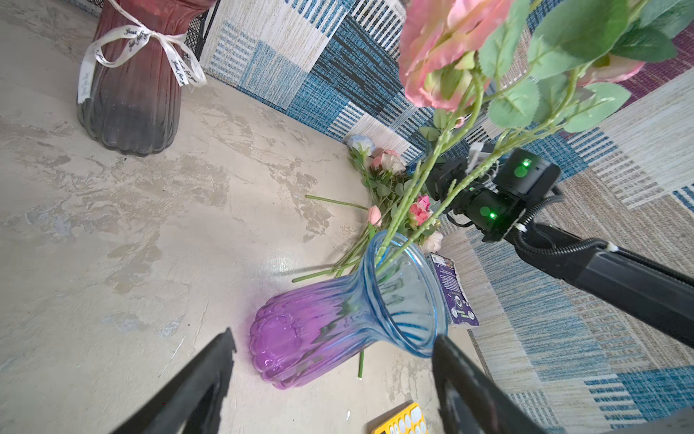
The distance between the lens and pixel (x=291, y=205) is 477 millimeters.
The distance from the camera to pixel (x=54, y=285) is 226 millimeters.
Between pixel (x=158, y=40) and pixel (x=352, y=93), the more distant from the lens is pixel (x=352, y=93).
Out of pixel (x=173, y=119) and pixel (x=488, y=404), closest to the camera is pixel (x=488, y=404).
The camera sees pixel (x=617, y=320) at a depth of 533 millimeters.
